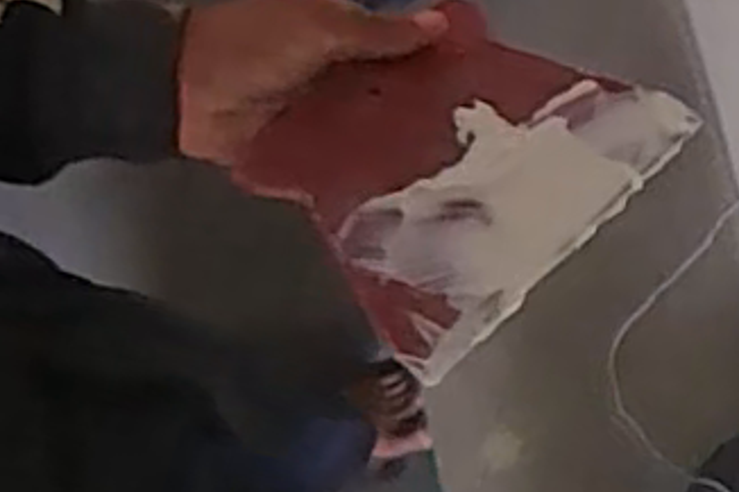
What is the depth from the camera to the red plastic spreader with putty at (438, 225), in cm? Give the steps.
Opposite edges: (398, 362), (678, 97)
Actual span parallel to the image plane ≈ 15.2 cm
Apparent span = √((678 - 398)² + (362 - 97)²) = 386 px
Focal length ≈ 1310 px
Distance from the camera = focal length × actual span / apparent span = 1310 × 15.2 / 386 = 51.6 cm
